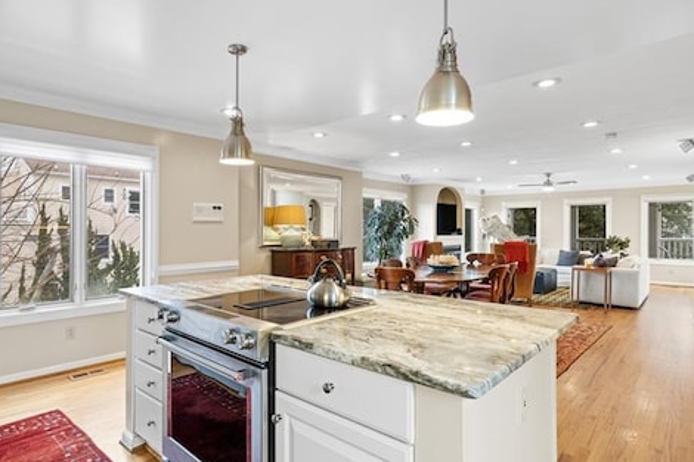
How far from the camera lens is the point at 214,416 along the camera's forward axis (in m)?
1.73

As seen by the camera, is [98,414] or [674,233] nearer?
[98,414]

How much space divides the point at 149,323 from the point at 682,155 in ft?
24.4

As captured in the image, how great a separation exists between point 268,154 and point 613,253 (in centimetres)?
619

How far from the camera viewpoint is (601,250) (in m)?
10.6

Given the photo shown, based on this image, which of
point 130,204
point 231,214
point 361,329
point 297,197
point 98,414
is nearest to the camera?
point 361,329

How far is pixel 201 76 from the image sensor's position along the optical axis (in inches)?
117

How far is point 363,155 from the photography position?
638 cm

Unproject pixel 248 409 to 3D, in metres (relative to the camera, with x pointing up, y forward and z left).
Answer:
(-0.65, 1.54, 0.36)

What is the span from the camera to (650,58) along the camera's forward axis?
9.58ft

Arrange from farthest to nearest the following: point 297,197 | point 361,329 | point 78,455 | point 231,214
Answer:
point 297,197
point 231,214
point 78,455
point 361,329

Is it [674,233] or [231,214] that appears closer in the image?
[231,214]

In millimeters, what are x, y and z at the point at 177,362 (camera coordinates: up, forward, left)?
(-598, 1907, 776)

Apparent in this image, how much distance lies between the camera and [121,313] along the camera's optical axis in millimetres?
3857

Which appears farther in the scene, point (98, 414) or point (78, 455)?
point (98, 414)

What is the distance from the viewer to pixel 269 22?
2.25 metres

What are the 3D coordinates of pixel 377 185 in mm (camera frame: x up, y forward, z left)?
(912, 8622, -565)

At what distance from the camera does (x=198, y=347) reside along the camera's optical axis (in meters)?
1.78

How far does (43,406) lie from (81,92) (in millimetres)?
2369

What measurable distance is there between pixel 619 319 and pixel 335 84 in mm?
5229

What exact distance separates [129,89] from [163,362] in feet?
7.44

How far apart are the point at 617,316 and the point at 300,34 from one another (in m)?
6.04

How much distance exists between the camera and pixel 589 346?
4707mm
